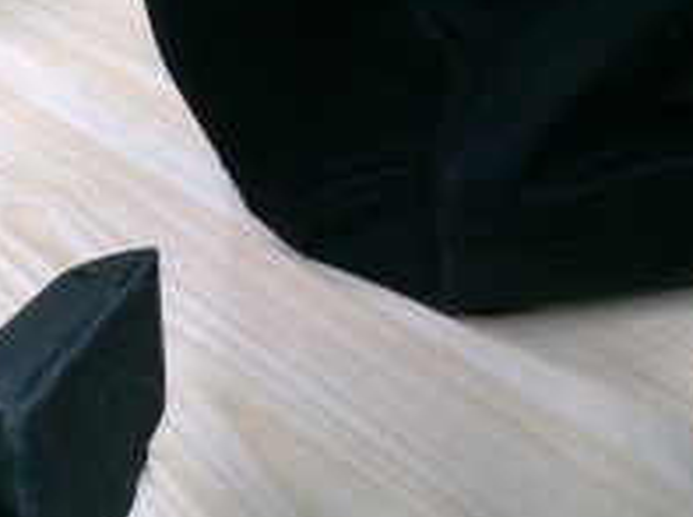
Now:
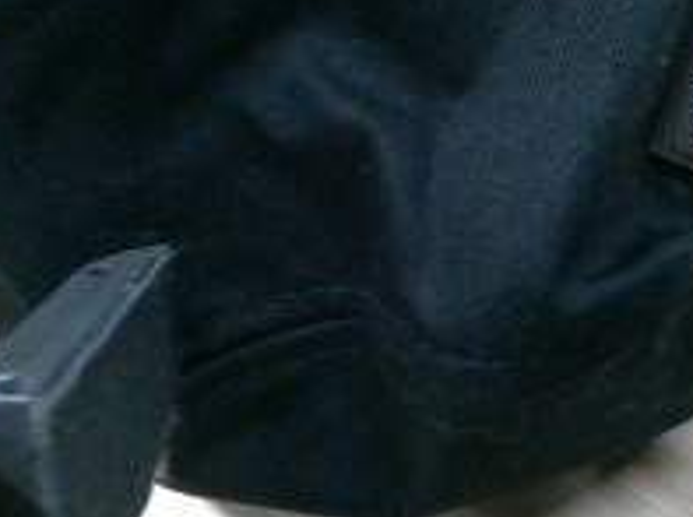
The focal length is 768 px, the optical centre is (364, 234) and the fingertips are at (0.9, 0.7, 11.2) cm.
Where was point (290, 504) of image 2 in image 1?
[370, 277]
